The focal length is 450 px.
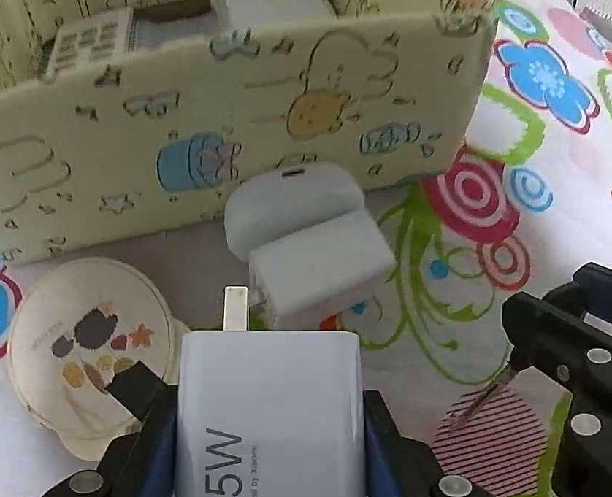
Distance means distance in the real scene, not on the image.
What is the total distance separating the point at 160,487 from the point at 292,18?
0.200m

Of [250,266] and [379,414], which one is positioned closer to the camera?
[379,414]

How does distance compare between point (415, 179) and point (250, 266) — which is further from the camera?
point (415, 179)

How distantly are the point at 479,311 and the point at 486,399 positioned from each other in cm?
3.9

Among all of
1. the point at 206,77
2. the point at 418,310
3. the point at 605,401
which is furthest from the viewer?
the point at 418,310

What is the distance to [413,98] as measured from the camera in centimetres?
13.9

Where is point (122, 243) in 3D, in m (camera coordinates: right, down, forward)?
(-0.078, -0.003, 0.181)

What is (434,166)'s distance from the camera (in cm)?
18.6

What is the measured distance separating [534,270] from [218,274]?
0.148 metres

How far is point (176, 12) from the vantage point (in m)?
0.230

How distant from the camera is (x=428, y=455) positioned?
0.087 m

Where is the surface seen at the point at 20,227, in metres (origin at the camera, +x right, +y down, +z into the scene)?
(-0.106, -0.010, 0.142)

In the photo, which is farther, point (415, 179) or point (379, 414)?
point (415, 179)

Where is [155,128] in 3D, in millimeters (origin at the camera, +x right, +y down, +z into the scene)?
(-43, -35, 121)

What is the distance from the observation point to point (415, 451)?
0.088 m

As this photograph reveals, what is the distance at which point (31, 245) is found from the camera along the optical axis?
0.156 meters

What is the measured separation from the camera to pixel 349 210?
161 mm

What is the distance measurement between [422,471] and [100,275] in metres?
0.145

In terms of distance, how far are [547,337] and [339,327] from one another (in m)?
0.084

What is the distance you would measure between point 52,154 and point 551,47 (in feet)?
1.086

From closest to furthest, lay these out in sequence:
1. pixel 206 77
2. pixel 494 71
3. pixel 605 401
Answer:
pixel 605 401 < pixel 206 77 < pixel 494 71

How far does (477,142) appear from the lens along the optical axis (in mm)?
225

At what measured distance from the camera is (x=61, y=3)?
19.4cm
